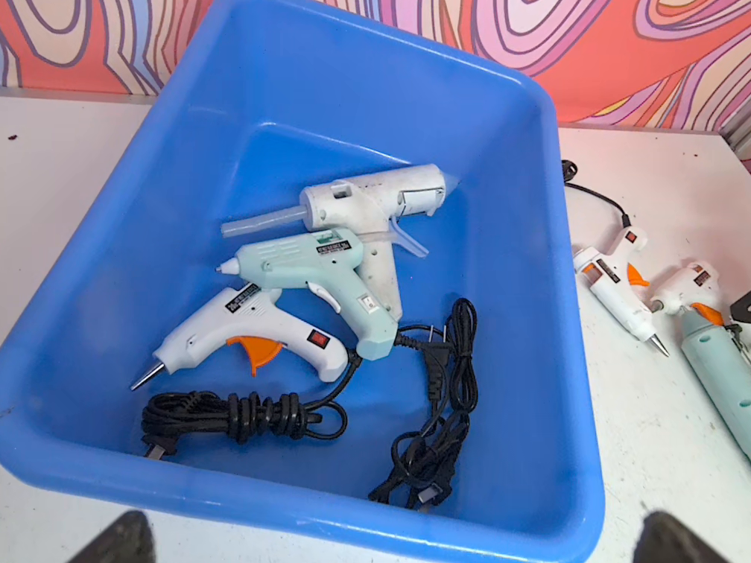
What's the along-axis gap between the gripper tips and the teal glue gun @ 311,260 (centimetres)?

28.5

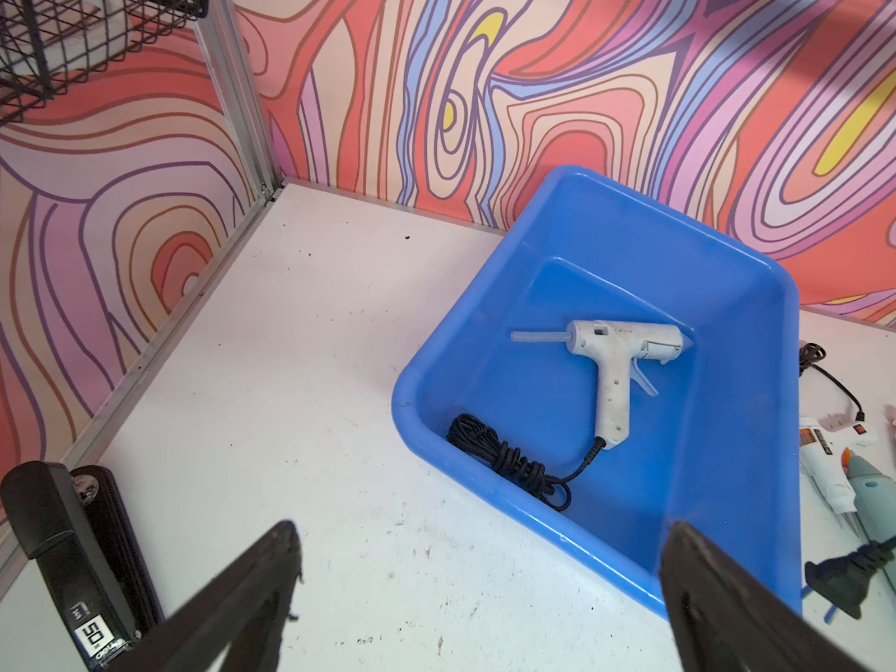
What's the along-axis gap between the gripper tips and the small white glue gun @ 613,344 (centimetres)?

33.3

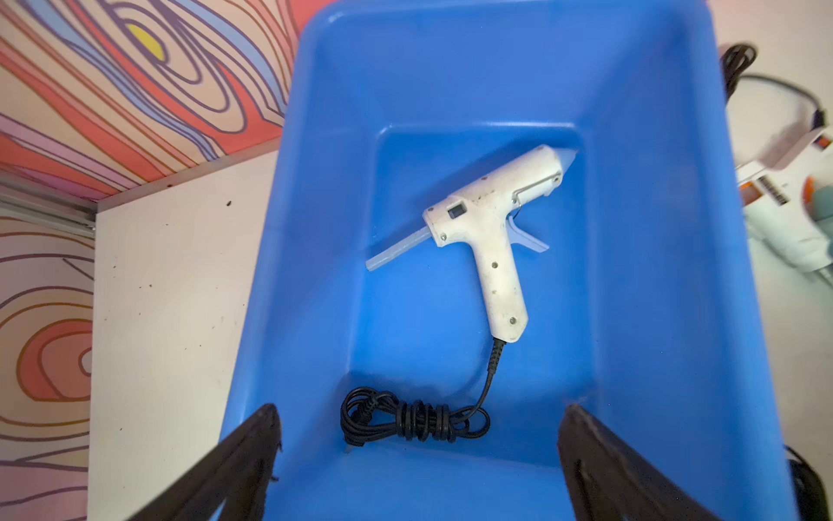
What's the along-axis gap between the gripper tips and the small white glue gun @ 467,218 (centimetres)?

20.6

